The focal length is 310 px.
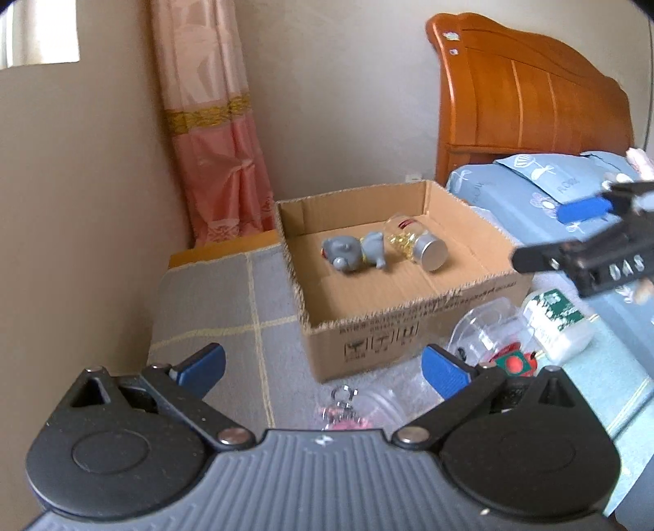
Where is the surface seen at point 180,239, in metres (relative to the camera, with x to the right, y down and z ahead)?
(-0.363, -0.088, 0.705)

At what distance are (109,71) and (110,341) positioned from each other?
1.415 ft

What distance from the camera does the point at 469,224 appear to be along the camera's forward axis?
14.50 inches

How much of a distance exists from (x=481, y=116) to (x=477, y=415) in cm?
115.1

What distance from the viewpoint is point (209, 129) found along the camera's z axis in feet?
2.02

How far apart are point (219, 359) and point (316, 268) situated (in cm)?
25.7

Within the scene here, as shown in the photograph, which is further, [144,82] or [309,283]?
[144,82]

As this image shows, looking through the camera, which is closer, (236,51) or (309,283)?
(309,283)

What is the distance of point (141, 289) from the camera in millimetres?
432

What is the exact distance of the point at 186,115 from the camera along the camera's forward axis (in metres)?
0.58

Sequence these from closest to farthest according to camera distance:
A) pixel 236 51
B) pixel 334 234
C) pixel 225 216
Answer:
pixel 334 234 → pixel 236 51 → pixel 225 216

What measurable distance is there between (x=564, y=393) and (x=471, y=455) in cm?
4.9

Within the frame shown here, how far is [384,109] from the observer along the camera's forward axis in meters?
1.00

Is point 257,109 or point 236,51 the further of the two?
point 257,109

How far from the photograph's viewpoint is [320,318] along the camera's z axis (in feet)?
1.01

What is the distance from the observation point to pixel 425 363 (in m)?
0.13

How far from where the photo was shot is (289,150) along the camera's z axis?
3.350ft

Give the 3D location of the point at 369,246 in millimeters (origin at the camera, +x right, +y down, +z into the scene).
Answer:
(51, -31, 340)

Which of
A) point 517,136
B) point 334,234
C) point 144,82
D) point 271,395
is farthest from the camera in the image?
point 517,136

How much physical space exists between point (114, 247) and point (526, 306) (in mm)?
538

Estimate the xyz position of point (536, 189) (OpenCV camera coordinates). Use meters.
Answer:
(0.721, -0.288, 0.827)

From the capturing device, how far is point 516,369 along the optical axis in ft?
0.68

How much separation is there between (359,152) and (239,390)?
3.358 feet
